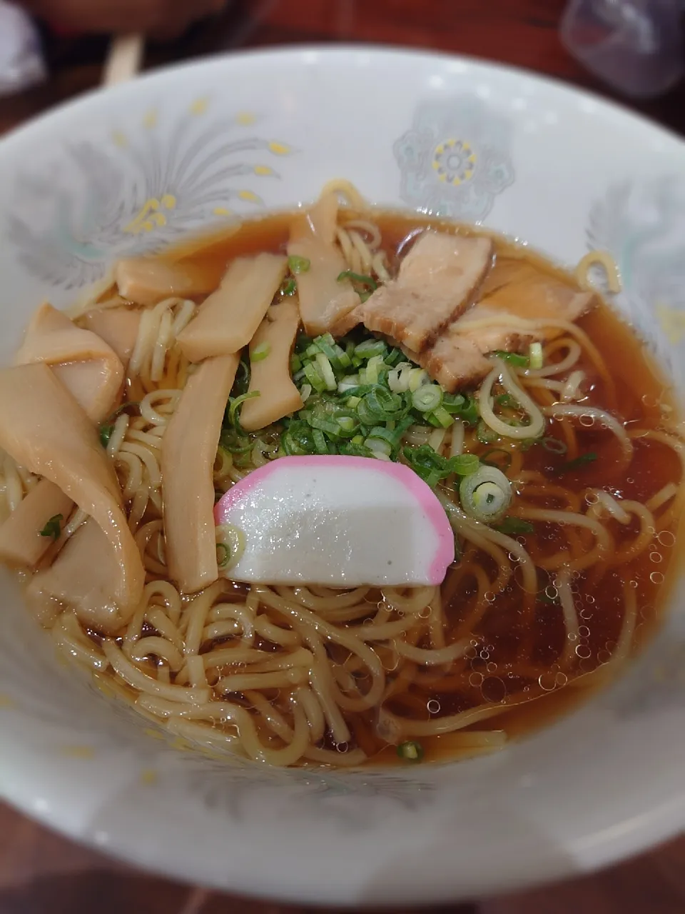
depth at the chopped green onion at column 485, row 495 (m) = 0.199
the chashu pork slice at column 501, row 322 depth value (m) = 0.226
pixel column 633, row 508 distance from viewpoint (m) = 0.207
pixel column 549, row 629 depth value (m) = 0.193
